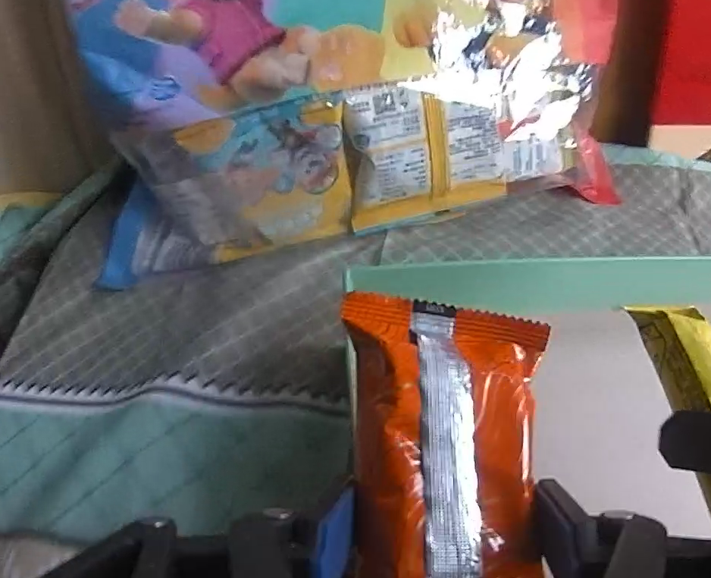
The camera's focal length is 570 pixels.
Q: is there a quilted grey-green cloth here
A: yes
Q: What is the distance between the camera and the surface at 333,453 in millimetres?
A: 258
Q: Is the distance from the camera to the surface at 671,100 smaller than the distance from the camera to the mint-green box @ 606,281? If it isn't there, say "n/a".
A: no
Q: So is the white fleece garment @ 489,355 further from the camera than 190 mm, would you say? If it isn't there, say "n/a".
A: n/a
